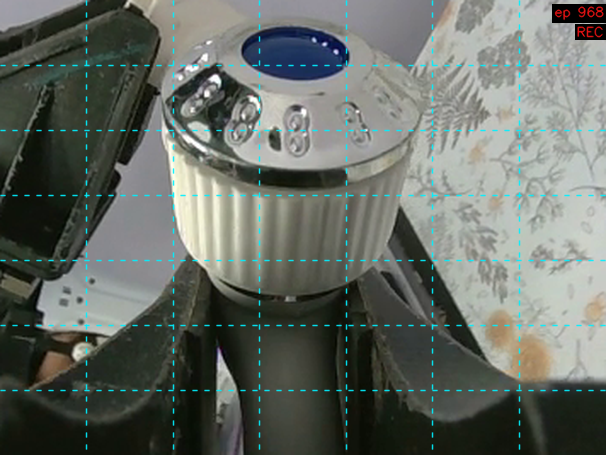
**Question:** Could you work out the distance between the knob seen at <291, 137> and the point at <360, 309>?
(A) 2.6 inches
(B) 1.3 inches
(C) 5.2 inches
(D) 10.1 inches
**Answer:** (B) 1.3 inches

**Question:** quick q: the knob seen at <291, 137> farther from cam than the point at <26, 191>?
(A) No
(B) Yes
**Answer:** (A) No

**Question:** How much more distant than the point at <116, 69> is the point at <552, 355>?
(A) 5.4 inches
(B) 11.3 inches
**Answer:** (B) 11.3 inches

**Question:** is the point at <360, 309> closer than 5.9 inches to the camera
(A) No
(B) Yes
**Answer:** (B) Yes

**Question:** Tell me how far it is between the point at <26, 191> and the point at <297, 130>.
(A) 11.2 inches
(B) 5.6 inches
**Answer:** (B) 5.6 inches

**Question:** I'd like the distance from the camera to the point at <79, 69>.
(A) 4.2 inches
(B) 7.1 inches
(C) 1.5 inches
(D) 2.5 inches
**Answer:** (B) 7.1 inches

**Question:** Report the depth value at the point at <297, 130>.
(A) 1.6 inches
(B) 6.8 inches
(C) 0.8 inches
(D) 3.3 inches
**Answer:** (D) 3.3 inches

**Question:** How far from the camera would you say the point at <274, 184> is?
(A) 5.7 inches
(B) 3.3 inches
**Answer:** (B) 3.3 inches

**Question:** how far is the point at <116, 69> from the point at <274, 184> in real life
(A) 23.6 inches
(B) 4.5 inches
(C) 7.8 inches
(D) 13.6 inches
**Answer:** (B) 4.5 inches

